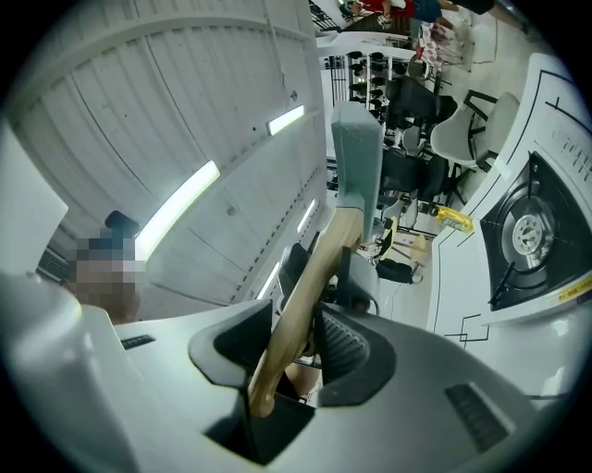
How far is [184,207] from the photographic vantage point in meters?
1.040

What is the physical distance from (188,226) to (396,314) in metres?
3.565

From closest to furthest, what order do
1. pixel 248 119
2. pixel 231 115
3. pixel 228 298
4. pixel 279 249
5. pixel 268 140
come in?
pixel 231 115
pixel 248 119
pixel 268 140
pixel 228 298
pixel 279 249

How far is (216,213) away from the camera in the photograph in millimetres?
1788

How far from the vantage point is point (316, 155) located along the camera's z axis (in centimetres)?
415.1

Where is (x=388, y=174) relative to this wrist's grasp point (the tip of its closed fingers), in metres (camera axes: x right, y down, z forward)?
(1.277, -0.866, 1.505)

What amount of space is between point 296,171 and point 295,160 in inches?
11.59

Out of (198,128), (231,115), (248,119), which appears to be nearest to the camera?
(198,128)

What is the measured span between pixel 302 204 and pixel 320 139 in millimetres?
2161

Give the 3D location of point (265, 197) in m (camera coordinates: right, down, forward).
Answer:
(-0.587, -0.718, 2.663)

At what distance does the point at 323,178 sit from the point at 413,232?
11.087ft

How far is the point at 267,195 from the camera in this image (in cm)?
269.4

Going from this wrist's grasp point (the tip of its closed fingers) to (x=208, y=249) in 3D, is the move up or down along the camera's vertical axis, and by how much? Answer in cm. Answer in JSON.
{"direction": "down", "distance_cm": 18.2}

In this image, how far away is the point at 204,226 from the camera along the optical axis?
65.71 inches

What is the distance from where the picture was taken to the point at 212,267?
6.387ft

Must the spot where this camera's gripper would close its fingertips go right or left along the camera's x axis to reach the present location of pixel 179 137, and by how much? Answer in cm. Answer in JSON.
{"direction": "left", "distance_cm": 119.0}

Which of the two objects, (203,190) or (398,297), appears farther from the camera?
(398,297)

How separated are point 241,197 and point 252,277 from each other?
1.694 metres

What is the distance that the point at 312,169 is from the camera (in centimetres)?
420.0

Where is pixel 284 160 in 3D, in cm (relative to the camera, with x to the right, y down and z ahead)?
(-24.3, -157.8, 278.7)

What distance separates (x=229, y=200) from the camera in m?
1.927

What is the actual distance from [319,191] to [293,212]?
1.389 metres

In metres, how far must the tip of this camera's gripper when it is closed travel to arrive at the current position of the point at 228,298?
2.978

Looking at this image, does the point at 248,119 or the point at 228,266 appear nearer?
the point at 248,119

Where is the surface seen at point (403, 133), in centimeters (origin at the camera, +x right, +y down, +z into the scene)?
(153.6, -142.8, 142.9)

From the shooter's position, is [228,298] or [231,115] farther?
[228,298]

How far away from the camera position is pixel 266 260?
3.073m
